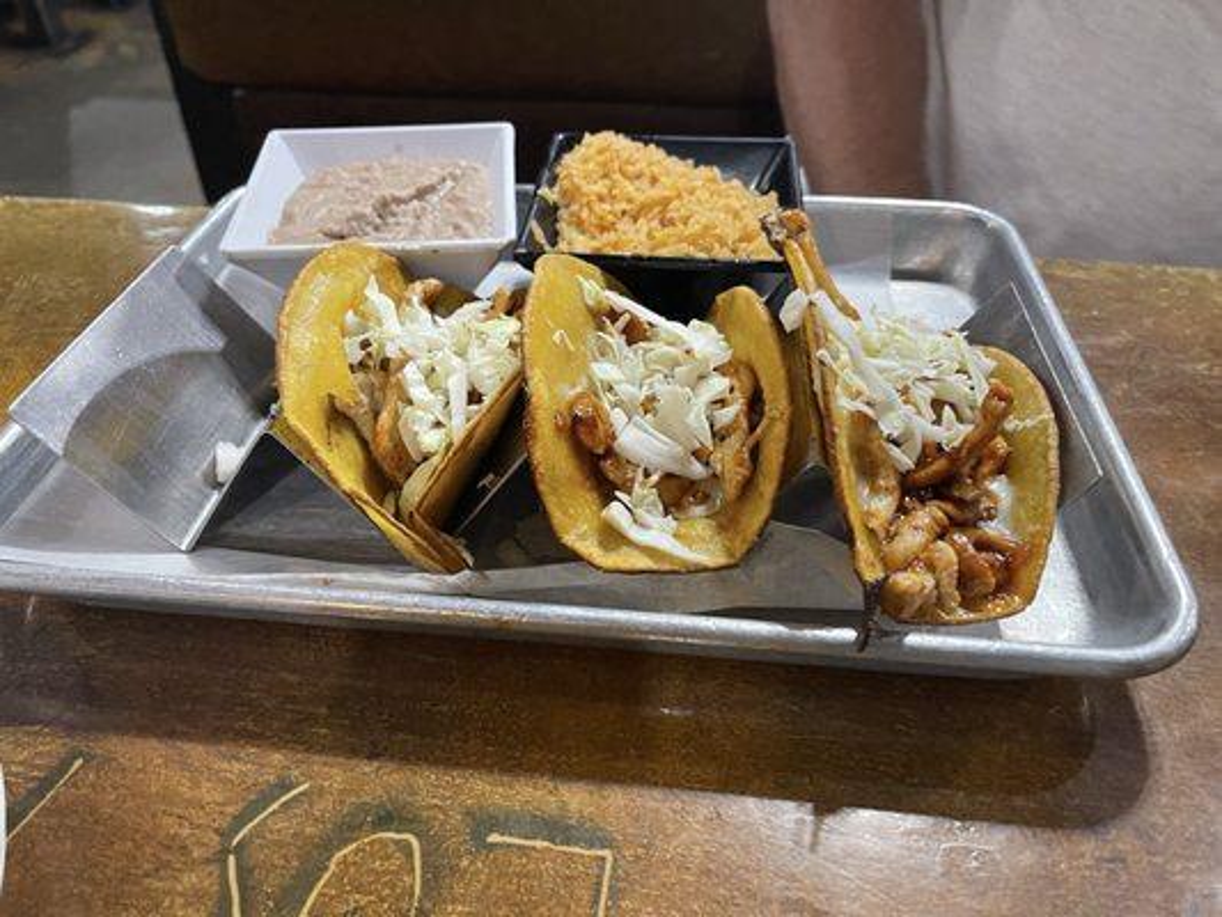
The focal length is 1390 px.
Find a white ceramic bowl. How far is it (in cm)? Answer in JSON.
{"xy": [370, 145], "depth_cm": 65.5}
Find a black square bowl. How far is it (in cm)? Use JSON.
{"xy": [682, 271], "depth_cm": 56.4}
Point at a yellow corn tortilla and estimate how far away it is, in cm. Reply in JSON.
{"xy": [338, 434], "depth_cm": 50.0}
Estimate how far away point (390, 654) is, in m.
0.471
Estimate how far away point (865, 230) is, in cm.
64.1
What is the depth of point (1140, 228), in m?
0.677
